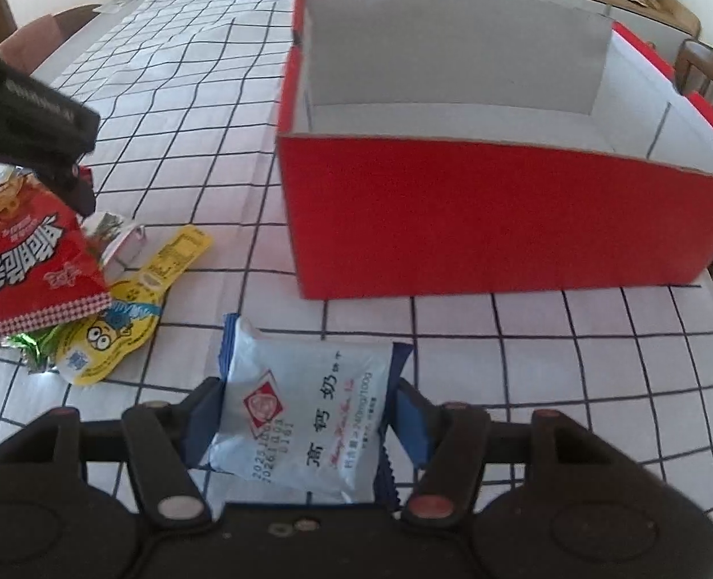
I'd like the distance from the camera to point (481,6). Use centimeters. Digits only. 27.9
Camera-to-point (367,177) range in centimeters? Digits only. 16.1
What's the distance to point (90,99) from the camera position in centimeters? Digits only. 37.9
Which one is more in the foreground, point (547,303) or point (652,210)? point (652,210)
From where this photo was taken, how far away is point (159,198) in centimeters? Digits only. 28.4
